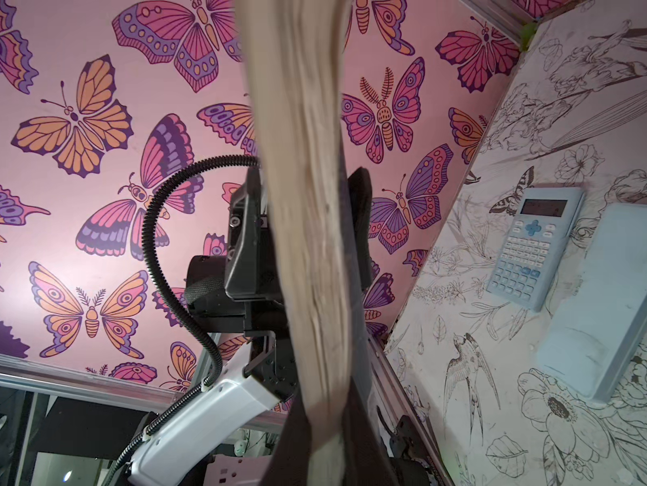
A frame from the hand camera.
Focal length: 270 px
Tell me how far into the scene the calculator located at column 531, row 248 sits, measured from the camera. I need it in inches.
15.1 inches
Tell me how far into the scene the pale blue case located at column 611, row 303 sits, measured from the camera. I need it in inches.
11.0 inches
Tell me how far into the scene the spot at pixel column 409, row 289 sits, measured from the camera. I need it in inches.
28.1 inches
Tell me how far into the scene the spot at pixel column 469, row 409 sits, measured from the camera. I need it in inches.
16.4 inches
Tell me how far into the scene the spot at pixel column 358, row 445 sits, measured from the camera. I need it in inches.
2.6 inches
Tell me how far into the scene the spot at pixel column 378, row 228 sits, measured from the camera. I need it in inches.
25.5 inches
